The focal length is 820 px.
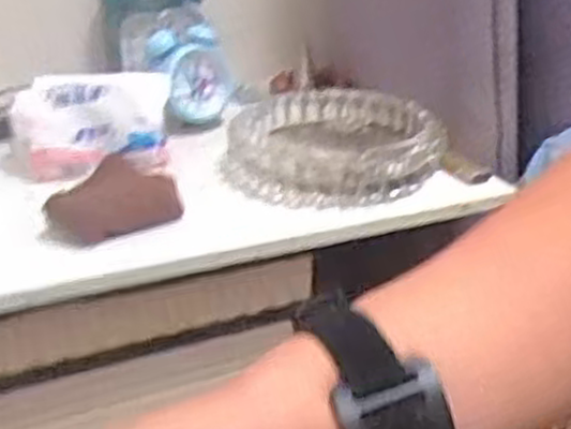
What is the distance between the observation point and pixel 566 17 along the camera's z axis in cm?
74.4

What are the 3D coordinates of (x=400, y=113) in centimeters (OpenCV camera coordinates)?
(10.8, -9.5, 76.3)

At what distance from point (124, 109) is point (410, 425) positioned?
1.614 feet

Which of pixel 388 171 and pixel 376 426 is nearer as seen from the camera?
pixel 376 426

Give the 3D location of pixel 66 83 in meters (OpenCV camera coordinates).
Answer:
(-0.177, -0.107, 0.697)

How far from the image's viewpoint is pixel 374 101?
2.548ft

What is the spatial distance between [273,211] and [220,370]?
0.486ft

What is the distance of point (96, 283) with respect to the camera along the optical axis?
0.580 meters

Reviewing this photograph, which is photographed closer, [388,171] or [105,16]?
[388,171]

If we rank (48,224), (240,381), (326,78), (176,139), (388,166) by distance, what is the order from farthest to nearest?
(326,78) → (176,139) → (388,166) → (48,224) → (240,381)

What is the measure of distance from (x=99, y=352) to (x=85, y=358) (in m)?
0.011

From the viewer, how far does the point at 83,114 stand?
698 mm

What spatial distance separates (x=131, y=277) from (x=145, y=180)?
0.100 meters

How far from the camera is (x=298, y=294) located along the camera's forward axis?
0.700 metres

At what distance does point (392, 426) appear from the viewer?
10.50 inches

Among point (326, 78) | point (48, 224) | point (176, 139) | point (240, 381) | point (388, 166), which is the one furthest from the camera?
point (326, 78)

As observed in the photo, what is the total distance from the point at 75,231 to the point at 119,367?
0.130m

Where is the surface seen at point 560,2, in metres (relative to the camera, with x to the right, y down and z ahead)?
(0.255, -0.196, 0.741)

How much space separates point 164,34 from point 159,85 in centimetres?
8.8

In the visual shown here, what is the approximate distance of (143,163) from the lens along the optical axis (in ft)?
2.371

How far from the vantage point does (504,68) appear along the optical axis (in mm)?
751

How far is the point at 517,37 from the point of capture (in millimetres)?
740

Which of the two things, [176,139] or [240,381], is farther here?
[176,139]
